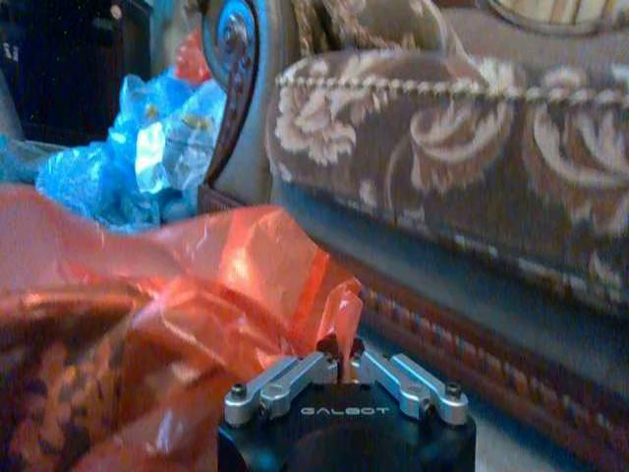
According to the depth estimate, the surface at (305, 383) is 148 millimetres from the camera.
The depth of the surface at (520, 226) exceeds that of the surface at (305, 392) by 267 millimetres.
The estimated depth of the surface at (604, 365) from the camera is 449 millimetres.
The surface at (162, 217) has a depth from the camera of 1044 millimetres.
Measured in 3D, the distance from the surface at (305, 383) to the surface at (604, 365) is 516 millimetres.
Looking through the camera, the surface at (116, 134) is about 1036 millimetres away.
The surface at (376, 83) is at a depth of 534 millimetres.
